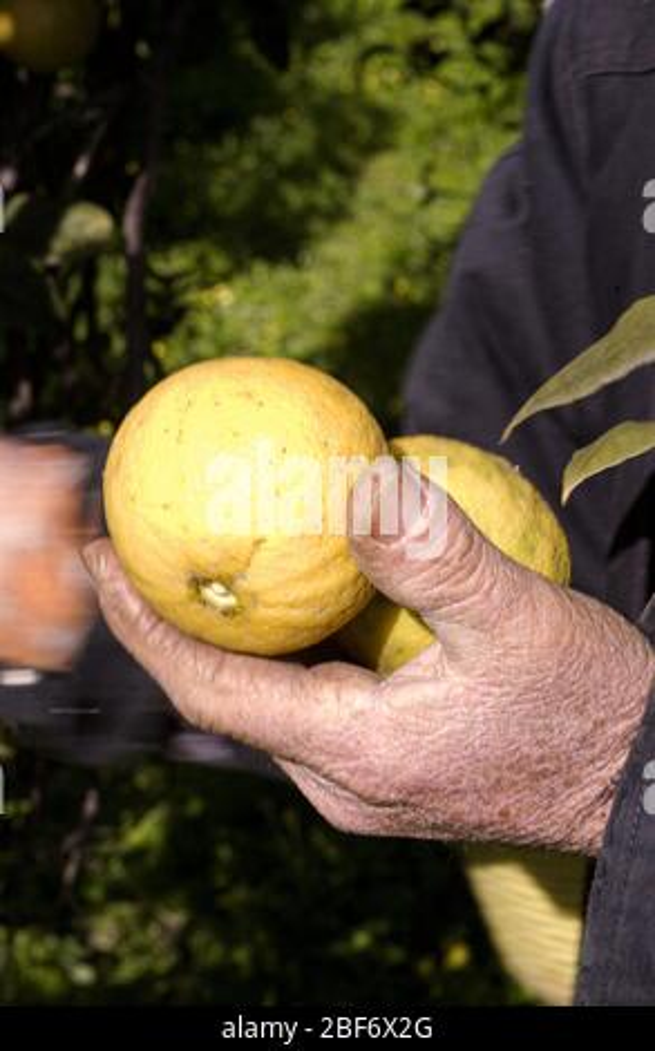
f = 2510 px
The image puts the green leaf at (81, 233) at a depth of 123.5 centimeters.
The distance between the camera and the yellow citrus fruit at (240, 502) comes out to 78.8 centimeters.
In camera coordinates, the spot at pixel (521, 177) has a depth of 110.5 centimeters.
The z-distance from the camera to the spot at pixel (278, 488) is 78.8 centimeters.
